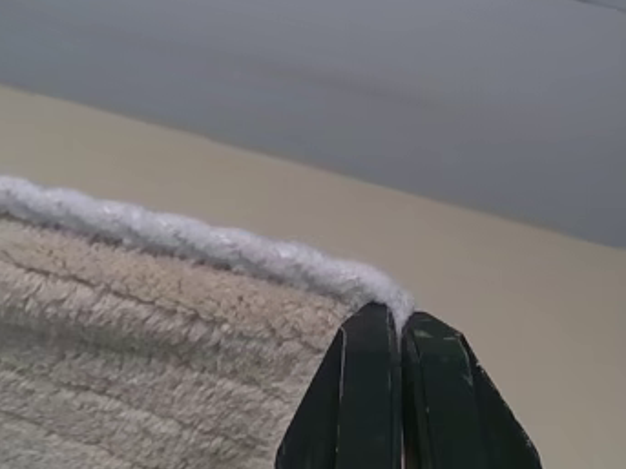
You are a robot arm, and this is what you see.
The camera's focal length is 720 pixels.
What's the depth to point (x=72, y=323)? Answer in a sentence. I'd estimate 0.142 m.
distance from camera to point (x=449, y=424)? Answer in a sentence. It's about 0.088 m away.
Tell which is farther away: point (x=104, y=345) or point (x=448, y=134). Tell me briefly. Point (x=448, y=134), I'd say.
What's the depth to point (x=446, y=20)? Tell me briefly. Somewhere near 1.153 m.
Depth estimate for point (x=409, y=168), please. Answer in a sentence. It's roughly 1.257 m from the lens.
